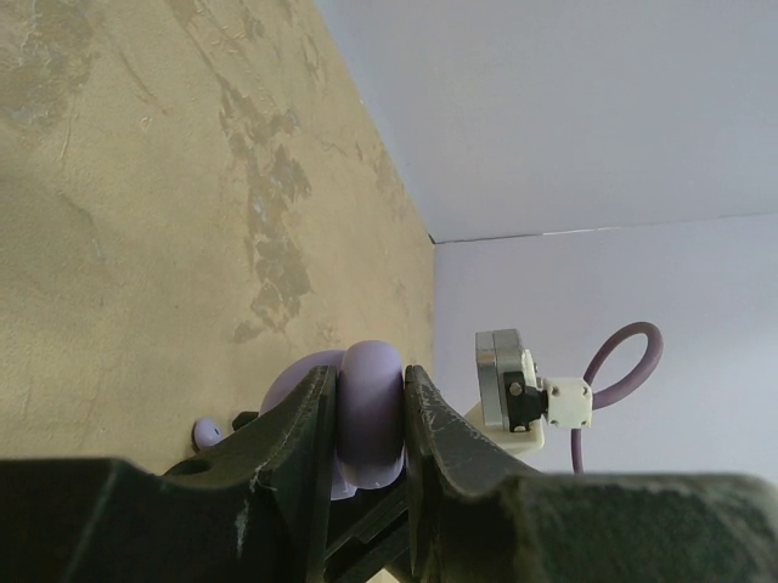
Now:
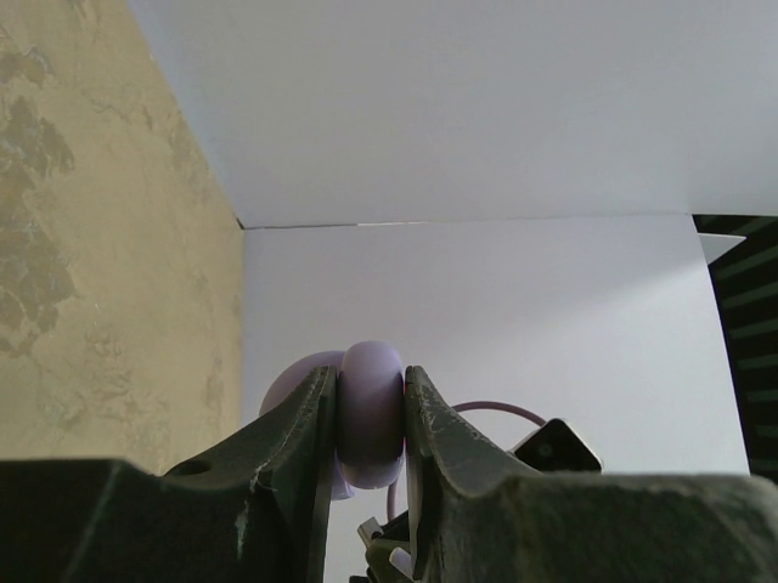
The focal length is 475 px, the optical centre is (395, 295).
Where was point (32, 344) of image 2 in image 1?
[285, 324]
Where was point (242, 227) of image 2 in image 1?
[433, 242]
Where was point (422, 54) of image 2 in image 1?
[604, 55]
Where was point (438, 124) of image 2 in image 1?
[625, 123]
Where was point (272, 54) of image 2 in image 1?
[458, 81]
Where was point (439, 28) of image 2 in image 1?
[622, 26]
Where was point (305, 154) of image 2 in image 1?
[490, 169]
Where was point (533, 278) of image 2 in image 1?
[752, 283]
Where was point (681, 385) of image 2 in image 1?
out of view
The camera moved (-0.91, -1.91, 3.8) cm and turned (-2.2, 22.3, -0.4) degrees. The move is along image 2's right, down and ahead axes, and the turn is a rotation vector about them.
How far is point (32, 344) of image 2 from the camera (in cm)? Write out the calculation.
Match in image 1: (285, 324)
Lens distortion: small
Without the rotation = (285, 324) rotated by (2.2, -22.3, 0.4) degrees = (58, 308)
Shift in y = 308 - 344 = -36 px
Pixels from centre = 308 - 295 = 13 px
Depth = (focal length × move down - pixels from centre × move ahead) / shift = (475 × (-1.91) - 13 × 3.8) / (-36) = (-907.25 - 49.4) / (-36) = -956.65 / (-36) = 26.6 cm
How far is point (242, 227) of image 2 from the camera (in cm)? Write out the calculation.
Match in image 1: (433, 242)
Lens distortion: small
Without the rotation = (433, 242) rotated by (2.2, -22.3, 0.4) degrees = (243, 220)
Shift in y = 220 - 227 = -7 px, too small to triangulate
Depth by eye ≈ 87.7 cm
